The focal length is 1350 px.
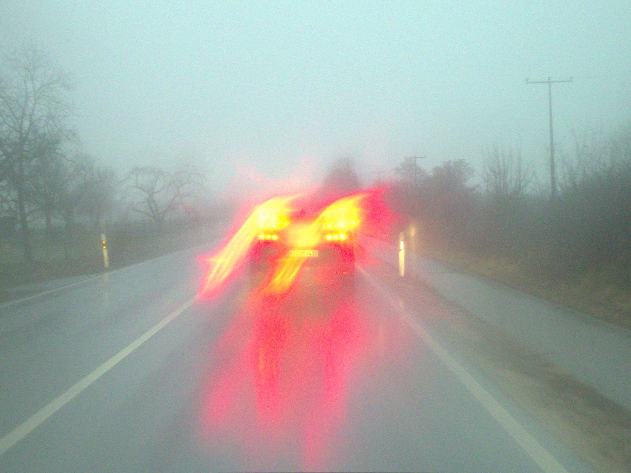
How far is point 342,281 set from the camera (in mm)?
21305

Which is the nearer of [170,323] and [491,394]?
[491,394]

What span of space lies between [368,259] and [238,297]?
2.16m

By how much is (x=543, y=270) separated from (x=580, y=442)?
27869 mm

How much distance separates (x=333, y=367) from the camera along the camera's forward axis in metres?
21.3

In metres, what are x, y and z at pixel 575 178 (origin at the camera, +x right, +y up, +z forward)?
(6.42, 1.42, 33.35)

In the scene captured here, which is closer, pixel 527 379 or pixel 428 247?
pixel 527 379

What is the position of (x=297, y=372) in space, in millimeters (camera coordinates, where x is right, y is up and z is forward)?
(-284, -2127, 21285)

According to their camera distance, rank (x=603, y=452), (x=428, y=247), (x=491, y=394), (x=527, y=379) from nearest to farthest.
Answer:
(x=603, y=452)
(x=491, y=394)
(x=527, y=379)
(x=428, y=247)

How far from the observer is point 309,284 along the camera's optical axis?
2130cm

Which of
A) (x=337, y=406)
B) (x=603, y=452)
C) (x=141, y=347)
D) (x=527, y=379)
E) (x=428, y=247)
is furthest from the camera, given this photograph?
(x=428, y=247)

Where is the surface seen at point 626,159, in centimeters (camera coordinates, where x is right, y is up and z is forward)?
(698, 173, 3027)

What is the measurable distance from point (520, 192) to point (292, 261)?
23.8 meters

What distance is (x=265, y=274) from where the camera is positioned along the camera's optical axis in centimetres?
2132

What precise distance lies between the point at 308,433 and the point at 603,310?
19.2 feet

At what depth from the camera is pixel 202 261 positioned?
842 inches

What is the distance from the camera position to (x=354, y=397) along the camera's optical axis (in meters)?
21.4

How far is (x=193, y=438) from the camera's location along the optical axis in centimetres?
912

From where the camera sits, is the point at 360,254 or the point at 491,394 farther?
the point at 360,254

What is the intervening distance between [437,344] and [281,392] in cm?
590

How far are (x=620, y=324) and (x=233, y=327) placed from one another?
20.1 feet

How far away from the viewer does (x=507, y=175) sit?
144 ft

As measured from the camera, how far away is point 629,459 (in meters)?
8.64
